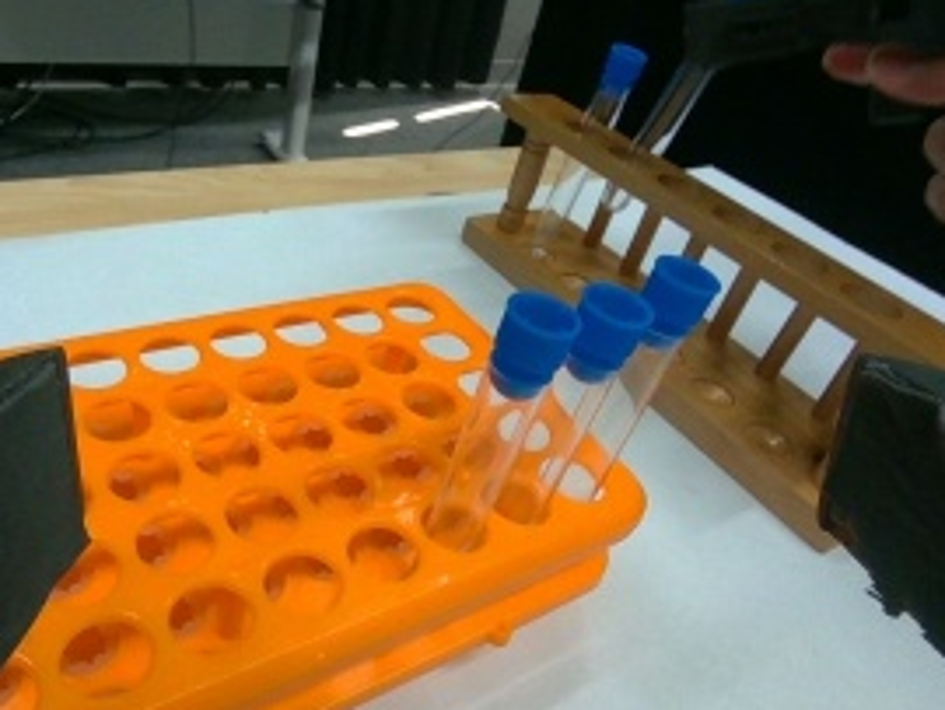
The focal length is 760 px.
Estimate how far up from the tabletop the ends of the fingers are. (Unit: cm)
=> 12.8 centimetres
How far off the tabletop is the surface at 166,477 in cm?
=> 4.5 centimetres
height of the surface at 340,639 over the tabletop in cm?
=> 4.7 centimetres
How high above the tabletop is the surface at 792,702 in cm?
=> 0.0 centimetres
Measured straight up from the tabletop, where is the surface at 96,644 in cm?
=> 4.3 centimetres
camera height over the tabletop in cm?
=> 19.9 centimetres
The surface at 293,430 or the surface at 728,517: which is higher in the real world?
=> the surface at 293,430
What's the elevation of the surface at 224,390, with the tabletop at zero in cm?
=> 4.9 centimetres
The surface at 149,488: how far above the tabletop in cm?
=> 4.3 centimetres
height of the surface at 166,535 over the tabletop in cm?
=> 4.5 centimetres
